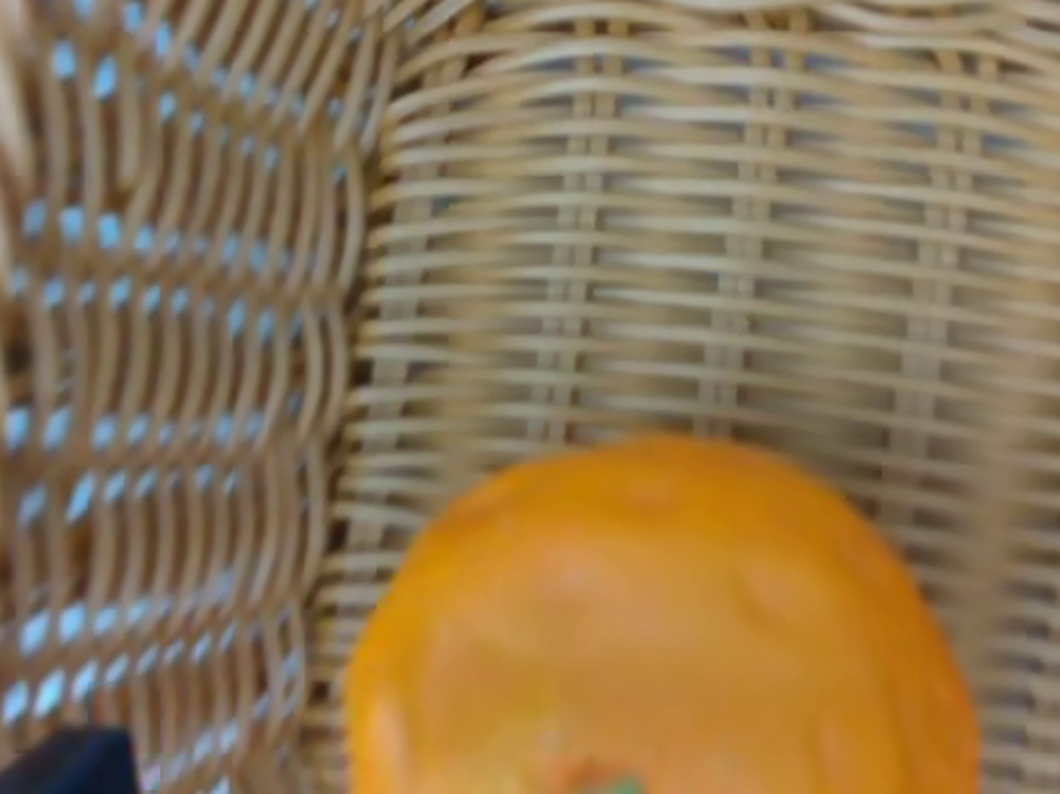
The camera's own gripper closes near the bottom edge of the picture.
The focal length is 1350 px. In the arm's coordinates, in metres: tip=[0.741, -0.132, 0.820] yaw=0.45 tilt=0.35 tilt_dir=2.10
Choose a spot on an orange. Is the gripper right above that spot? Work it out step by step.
Orange: at (661, 711)
Going straight down, the gripper lands at: (641, 741)
Gap right in the picture ~ 0.001 m
Gap up in the picture ~ 0.003 m
Picture right, in the arm's axes = (cos(yaw), sin(yaw)) = (cos(0.45), sin(0.45)) = (0.900, 0.435)
Picture up, in the arm's axes = (-sin(yaw), cos(yaw)) = (-0.435, 0.900)
Move = gap right * picture right + gap up * picture up = 0.001 * (0.900, 0.435) + 0.003 * (-0.435, 0.900) = (0.000, 0.003) m
New position = tip + move = (0.741, -0.132) + (0.000, 0.003) = (0.741, -0.129) m
Length of the move = sqrt(0.000**2 + 0.003**2) = 0.003 m
Lined up (within 0.02 m)? 0.003 < 0.02, so yes
